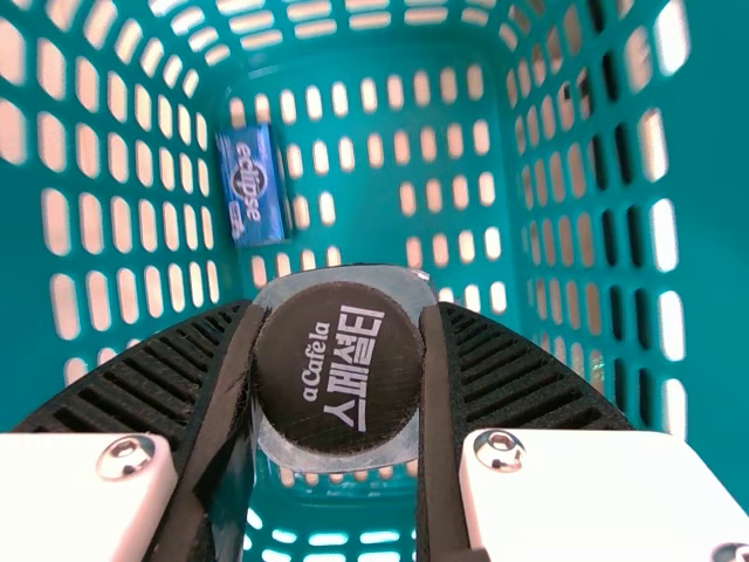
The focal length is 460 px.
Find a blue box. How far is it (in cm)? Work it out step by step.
Location: (253, 190)
Edges: (243, 127), (264, 244)
Span in pixels = sqrt((264 - 243)^2 + (244 - 127)^2) = 119 px
Real span: about 7.6 cm
Depth = focal length * real span / span in pixels = 460 * 7.6 / 119 = 29.4 cm
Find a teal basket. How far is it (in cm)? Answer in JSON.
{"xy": [540, 152], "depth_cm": 25.4}
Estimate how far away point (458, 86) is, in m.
0.31
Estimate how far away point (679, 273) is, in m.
0.16
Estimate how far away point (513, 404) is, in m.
0.08
